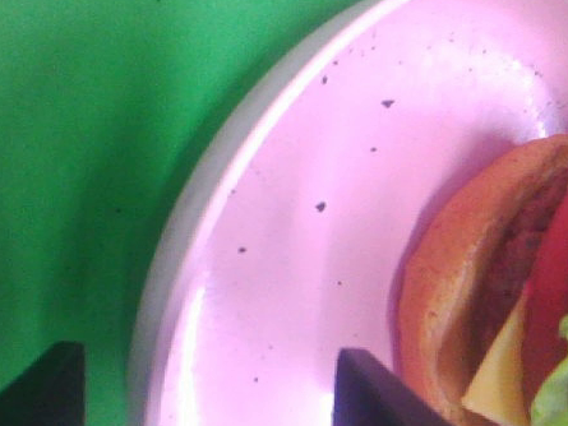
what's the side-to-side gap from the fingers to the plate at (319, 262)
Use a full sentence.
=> The lateral offset of the plate at (319, 262) from the gripper fingertips is 0.027 m to the right.
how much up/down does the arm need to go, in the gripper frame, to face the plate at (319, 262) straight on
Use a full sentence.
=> To line the gripper up with the plate at (319, 262) in its own frame, it must move 0.006 m up.
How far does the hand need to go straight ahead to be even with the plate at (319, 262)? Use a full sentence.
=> To be level with the plate at (319, 262), the gripper must still advance 0.046 m.
